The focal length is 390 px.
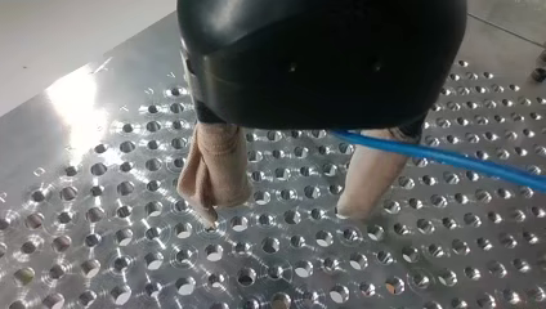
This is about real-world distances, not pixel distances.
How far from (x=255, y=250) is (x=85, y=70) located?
0.168m

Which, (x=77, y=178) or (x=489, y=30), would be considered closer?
(x=77, y=178)

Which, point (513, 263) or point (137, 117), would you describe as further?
point (137, 117)

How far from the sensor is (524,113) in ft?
0.893

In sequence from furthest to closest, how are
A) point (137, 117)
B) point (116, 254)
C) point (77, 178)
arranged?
point (137, 117) → point (77, 178) → point (116, 254)

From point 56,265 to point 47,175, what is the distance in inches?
2.10

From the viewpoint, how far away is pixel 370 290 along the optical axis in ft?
0.621

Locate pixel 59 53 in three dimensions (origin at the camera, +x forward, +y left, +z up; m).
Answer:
(0.266, 0.147, 0.077)

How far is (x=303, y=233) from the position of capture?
0.203m

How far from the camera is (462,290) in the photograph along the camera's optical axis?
7.62 inches

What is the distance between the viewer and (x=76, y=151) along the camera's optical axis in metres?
0.221

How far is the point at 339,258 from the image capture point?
0.647ft

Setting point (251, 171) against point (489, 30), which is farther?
point (489, 30)

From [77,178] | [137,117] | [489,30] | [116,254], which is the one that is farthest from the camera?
[489,30]

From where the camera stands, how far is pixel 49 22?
0.283m

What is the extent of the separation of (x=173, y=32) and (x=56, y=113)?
0.102m

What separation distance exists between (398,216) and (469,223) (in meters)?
0.040

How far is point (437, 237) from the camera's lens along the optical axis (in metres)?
0.210

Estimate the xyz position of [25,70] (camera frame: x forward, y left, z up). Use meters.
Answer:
(0.254, 0.163, 0.062)

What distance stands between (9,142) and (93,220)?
0.074 m

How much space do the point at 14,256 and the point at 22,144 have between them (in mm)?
69

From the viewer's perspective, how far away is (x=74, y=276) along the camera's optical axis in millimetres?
180

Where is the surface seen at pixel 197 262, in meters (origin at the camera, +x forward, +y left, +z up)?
(0.190, 0.039, -0.046)
